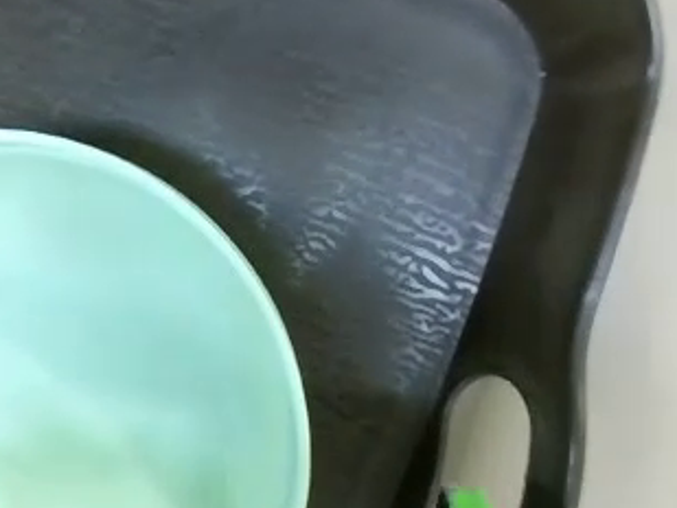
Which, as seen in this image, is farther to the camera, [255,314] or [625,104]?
[625,104]

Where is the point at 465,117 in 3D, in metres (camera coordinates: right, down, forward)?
(0.030, -0.032, 0.184)

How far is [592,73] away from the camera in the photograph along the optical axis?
0.171m

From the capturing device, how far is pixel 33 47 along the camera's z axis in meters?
0.177

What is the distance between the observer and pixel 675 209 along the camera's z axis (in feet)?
0.628

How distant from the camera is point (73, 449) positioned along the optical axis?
6.77 inches

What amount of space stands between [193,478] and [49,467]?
0.122 ft

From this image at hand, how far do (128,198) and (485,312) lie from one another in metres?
0.088

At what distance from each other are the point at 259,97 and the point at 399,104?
3.2 cm

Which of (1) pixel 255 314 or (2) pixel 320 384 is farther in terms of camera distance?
(2) pixel 320 384

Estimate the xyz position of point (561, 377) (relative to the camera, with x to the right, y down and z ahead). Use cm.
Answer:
(4.8, 2.6, 16.4)

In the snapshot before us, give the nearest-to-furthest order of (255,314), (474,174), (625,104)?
(255,314) → (625,104) → (474,174)

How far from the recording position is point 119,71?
0.178m

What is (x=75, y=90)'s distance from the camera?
0.178m

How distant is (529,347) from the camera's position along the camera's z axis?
0.565ft

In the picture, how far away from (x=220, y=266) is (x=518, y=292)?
2.92 inches

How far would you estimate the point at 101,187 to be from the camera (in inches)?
5.45

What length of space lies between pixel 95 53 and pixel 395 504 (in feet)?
0.432

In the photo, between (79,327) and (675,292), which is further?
(675,292)

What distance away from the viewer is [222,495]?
15.8 centimetres

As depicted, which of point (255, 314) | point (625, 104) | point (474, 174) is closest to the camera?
point (255, 314)

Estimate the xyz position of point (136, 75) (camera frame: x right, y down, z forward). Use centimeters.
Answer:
(-4.6, -4.2, 17.9)
